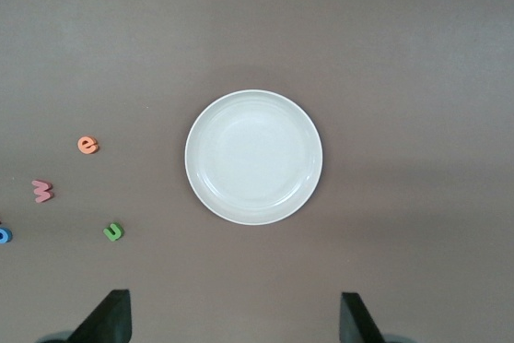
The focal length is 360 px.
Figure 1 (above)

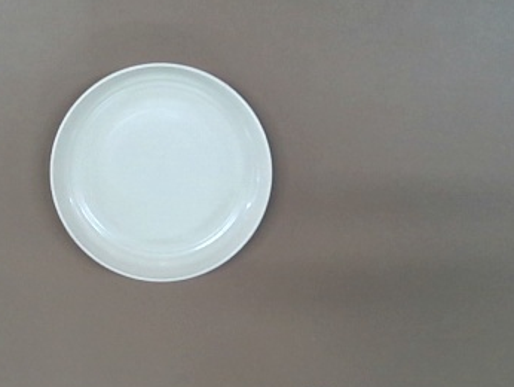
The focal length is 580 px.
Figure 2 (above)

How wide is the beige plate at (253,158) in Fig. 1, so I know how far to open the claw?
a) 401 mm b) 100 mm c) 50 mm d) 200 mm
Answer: d
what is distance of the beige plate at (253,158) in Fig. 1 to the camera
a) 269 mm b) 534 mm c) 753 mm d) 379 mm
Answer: b
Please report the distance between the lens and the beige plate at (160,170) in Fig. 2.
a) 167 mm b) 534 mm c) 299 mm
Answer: b
